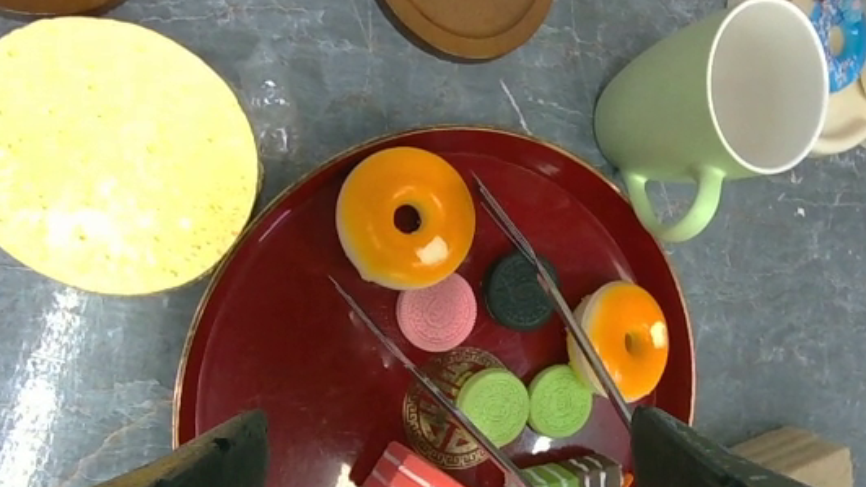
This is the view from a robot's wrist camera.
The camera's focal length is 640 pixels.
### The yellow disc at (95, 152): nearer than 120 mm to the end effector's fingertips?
no

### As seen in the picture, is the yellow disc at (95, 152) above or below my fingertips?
above

